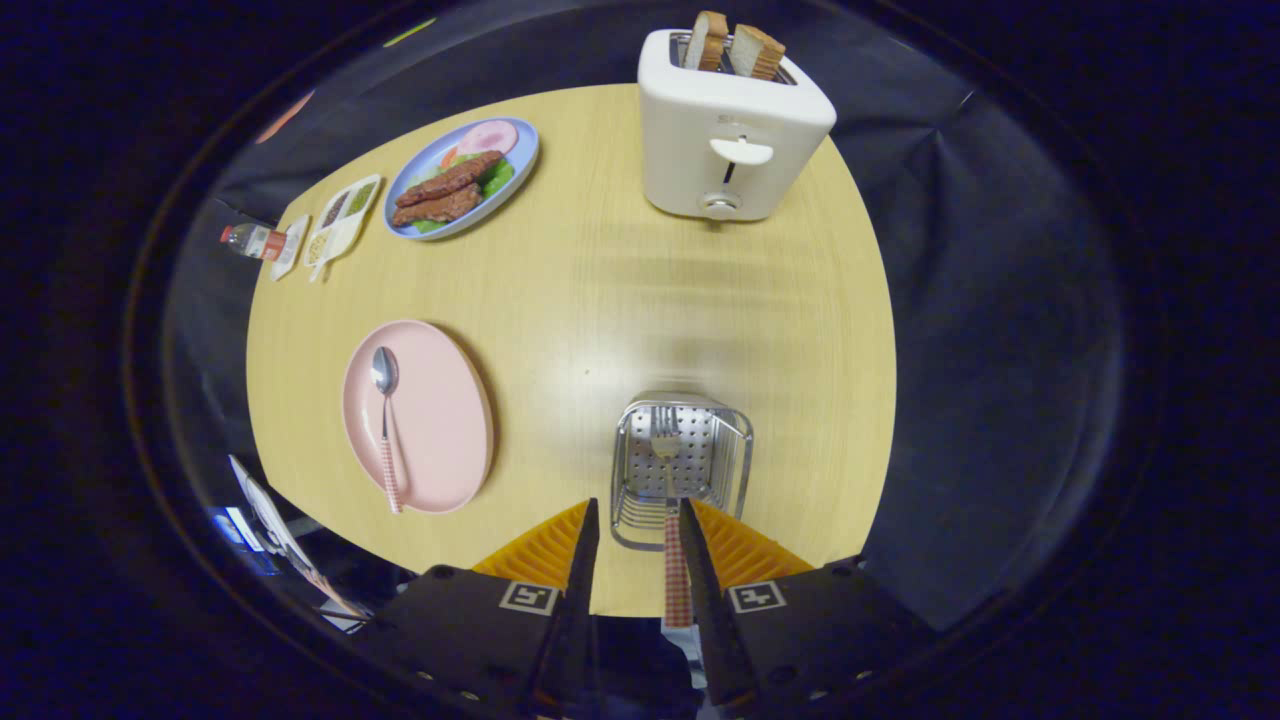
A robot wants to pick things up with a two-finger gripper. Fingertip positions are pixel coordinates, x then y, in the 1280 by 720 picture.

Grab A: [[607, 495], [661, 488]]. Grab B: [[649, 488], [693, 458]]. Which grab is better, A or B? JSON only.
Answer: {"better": "B", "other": "finger_hits_object"}

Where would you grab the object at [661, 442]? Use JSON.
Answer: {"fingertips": [[651, 425], [674, 493]]}

